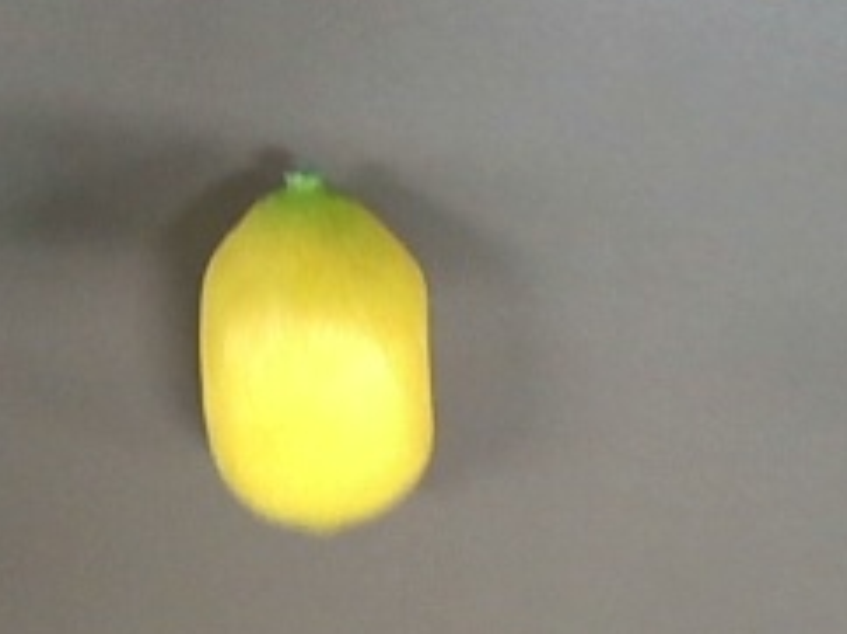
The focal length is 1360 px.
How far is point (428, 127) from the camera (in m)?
0.35
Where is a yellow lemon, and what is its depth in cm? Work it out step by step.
Pixel: (313, 295)
Edge pixels: (307, 172), (323, 529)
Size in pixels = √((323 − 307)² + (529 − 172)²) = 357 px
True size ≈ 8.6 cm
Depth = focal length × true size / size in pixels = 1360 × 8.6 / 357 = 32.8 cm
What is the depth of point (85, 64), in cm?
35.0
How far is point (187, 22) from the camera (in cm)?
34.7
